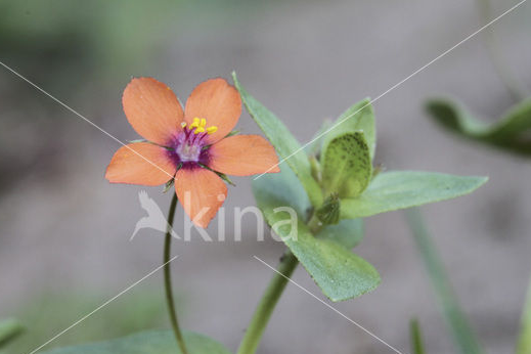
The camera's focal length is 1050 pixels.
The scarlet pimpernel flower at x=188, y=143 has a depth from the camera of 72mm.
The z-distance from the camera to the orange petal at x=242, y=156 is 70mm.
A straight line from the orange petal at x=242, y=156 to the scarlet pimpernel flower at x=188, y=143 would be 5mm long.
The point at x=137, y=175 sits 67mm from the camera.
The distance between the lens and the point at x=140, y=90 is 71mm.
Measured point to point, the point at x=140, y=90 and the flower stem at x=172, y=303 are 15mm apart.
